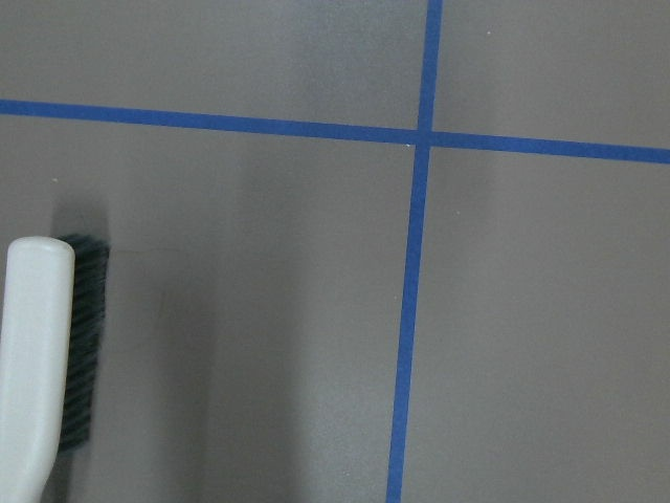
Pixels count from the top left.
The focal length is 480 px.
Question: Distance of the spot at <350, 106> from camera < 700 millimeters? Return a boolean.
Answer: True

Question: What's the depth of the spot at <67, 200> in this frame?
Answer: 32.8 centimeters

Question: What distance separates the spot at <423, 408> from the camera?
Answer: 32.8 centimeters

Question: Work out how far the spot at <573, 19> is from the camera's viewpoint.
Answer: 32.5 centimeters

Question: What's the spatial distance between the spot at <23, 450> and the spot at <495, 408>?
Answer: 29.6 centimeters

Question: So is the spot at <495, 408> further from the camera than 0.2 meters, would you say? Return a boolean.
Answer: True

